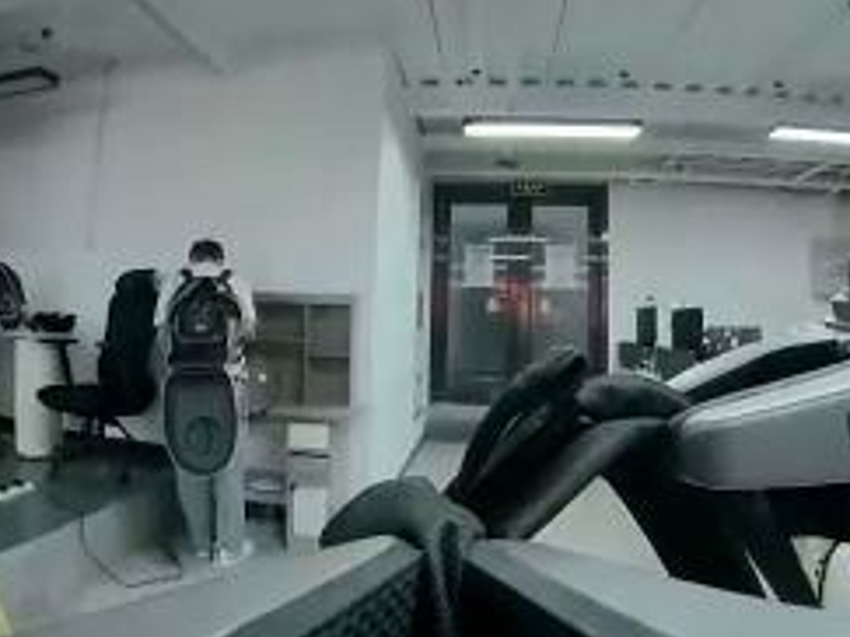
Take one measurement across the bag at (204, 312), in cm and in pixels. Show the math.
Real size ≈ 40.0 cm
Edges: (204, 278), (204, 369)
Apparent size = 369 − 278 = 91 px
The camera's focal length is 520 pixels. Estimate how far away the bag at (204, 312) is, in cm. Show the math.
Depth = focal length × real size / apparent size = 520 × 40.0 / 91 = 228.6 cm
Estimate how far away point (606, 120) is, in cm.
325.7
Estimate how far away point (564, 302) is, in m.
5.012
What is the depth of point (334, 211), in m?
2.884
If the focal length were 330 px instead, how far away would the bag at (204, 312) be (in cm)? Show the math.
Depth = focal length × real size / apparent size = 330 × 40.0 / 91 = 145.1 cm
